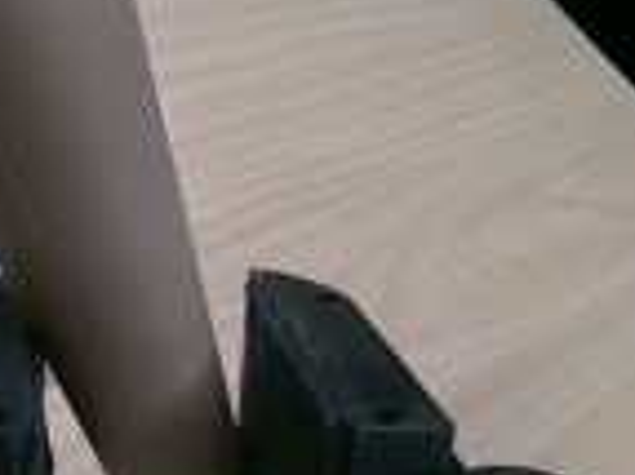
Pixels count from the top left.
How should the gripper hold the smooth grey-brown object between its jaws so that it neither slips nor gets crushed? With a gentle but firm grip
Find the depth of pixel (x=570, y=455). 13.2 inches
does pixel (x=317, y=113) sit further than 10 inches away from the lens Yep
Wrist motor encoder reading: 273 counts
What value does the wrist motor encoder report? 273 counts
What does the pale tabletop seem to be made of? It seems to be made of wood or a wood-look laminate.
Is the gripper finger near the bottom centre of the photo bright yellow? No, that finger is black.
Along the viewing direction, how far away is the spot at (x=33, y=91)? 2.8 inches
